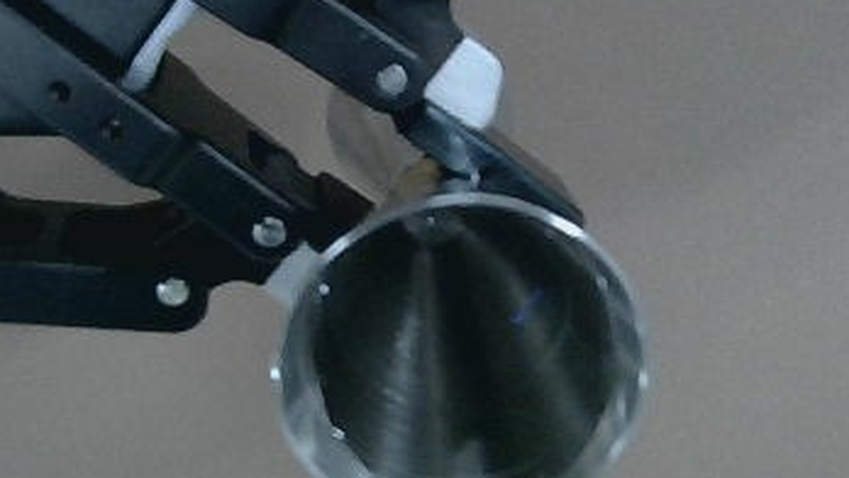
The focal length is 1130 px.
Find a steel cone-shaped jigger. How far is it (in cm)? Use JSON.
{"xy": [462, 357], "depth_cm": 15.9}
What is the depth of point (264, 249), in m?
0.17
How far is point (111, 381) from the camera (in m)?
0.35
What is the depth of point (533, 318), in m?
0.16
